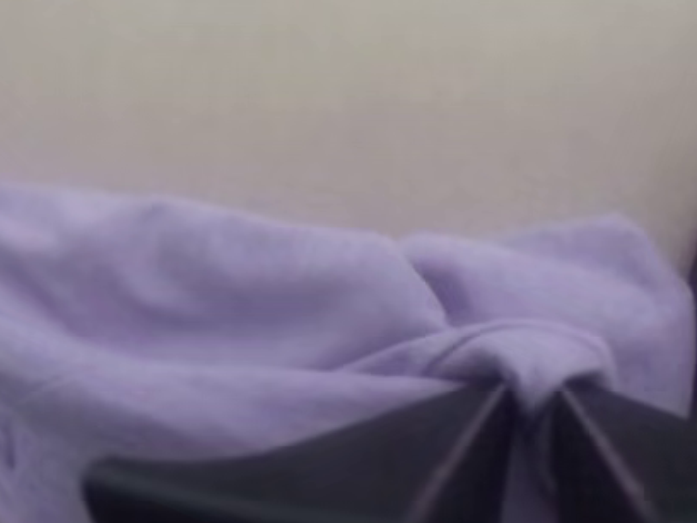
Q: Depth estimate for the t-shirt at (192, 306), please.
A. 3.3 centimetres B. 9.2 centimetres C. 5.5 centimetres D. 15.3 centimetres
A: D. 15.3 centimetres
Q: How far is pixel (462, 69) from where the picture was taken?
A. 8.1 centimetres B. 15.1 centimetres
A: B. 15.1 centimetres
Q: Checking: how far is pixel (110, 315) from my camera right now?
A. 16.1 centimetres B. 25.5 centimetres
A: A. 16.1 centimetres
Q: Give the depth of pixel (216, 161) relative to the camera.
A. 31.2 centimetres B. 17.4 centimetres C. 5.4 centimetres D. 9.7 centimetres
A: B. 17.4 centimetres
